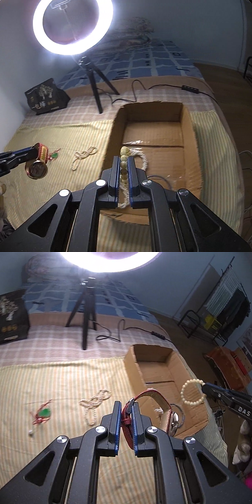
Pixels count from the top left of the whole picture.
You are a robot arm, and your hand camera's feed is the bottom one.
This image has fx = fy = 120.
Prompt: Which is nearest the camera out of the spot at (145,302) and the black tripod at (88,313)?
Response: black tripod at (88,313)

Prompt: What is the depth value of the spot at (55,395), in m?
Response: 0.228

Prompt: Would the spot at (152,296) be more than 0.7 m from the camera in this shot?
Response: Yes

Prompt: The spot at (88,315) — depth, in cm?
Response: 29.0

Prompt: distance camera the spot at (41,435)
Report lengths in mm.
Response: 173

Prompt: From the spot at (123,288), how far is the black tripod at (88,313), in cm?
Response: 96.4

